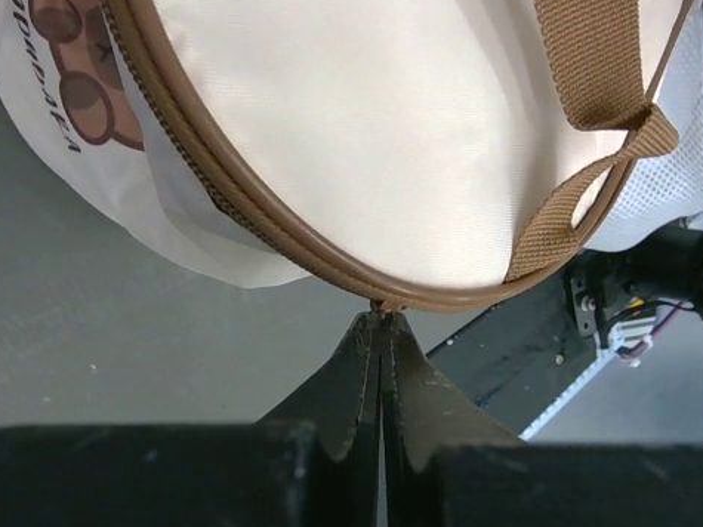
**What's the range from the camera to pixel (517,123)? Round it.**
approx. 5 inches

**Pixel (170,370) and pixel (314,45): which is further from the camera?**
pixel (170,370)

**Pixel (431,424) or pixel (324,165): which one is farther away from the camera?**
pixel (324,165)

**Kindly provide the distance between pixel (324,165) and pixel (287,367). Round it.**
approx. 9 inches

